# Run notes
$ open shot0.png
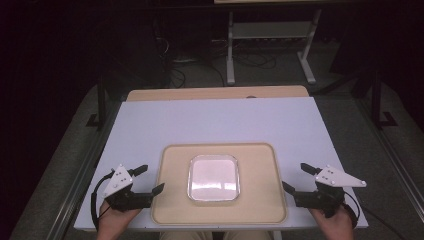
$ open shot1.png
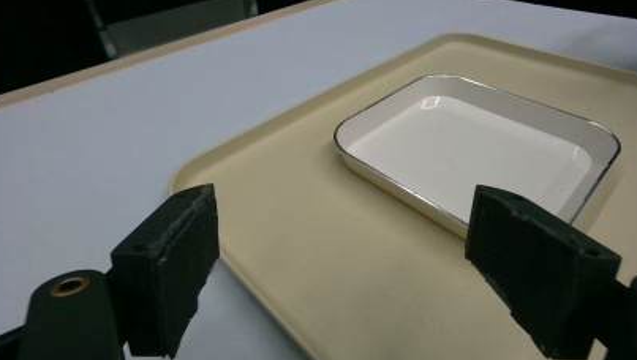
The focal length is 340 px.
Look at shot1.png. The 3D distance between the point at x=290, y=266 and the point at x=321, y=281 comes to two centimetres.
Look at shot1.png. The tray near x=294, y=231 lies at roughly twenty-one centimetres from the camera.
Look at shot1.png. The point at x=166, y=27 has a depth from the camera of one hundred seventy-one centimetres.
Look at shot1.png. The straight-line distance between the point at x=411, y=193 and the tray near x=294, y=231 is eight centimetres.
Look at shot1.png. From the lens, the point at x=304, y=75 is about thirty-seven centimetres away.
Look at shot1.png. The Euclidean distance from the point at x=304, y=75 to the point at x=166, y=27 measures one hundred sixty-seven centimetres.
